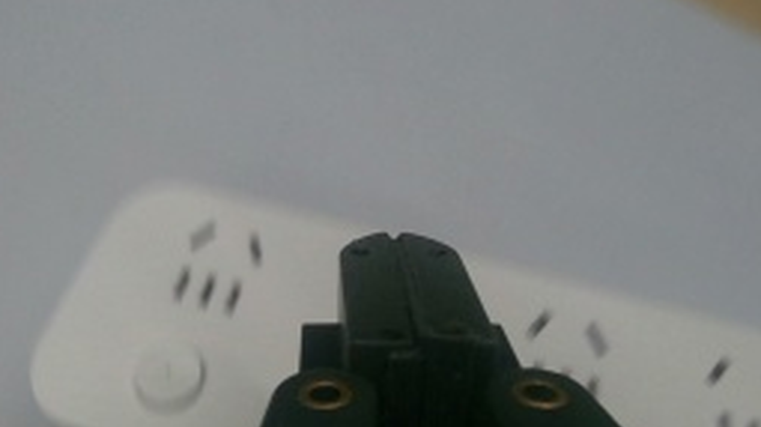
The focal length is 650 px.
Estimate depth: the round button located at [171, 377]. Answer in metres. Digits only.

0.128

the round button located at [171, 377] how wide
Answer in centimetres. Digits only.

1.4

